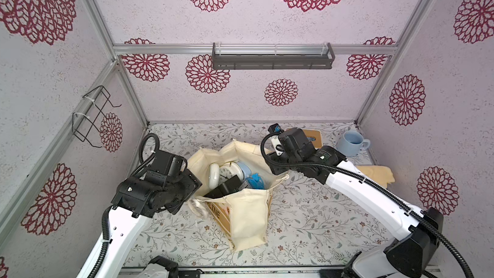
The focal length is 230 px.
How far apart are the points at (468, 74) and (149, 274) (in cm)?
109.4
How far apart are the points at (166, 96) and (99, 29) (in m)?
0.38
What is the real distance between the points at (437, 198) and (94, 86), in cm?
129.8
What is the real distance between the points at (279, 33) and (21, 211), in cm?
98.3
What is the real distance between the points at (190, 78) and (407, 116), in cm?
95.5
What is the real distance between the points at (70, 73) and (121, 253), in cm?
63.4
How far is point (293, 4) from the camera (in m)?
0.83
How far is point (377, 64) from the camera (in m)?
1.03
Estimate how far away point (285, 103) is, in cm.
119.9
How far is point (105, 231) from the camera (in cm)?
41.4
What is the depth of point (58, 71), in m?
0.68
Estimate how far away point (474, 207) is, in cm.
66.6
